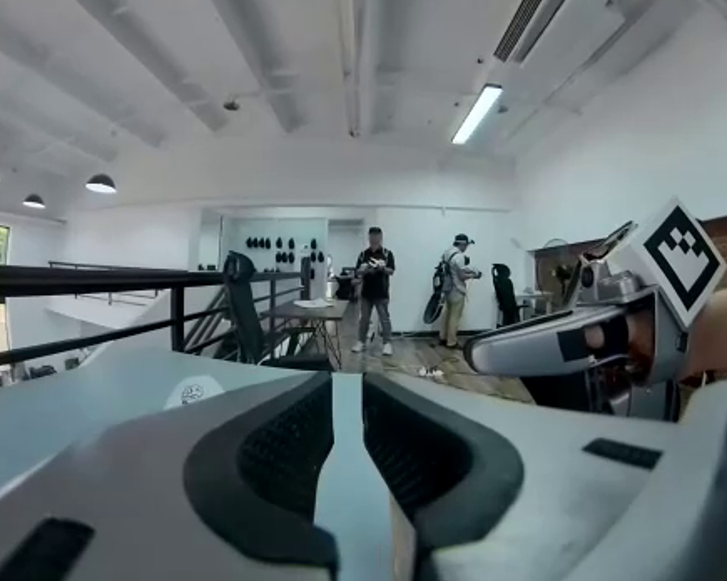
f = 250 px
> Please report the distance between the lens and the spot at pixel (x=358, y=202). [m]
4.138 m
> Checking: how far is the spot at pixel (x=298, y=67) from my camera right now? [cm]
249.1 cm
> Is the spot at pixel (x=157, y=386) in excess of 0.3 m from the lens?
yes
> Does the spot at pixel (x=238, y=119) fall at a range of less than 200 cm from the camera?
no
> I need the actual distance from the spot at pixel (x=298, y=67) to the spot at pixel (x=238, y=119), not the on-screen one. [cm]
179.0 cm
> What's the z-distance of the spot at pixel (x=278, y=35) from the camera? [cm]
193.8 cm
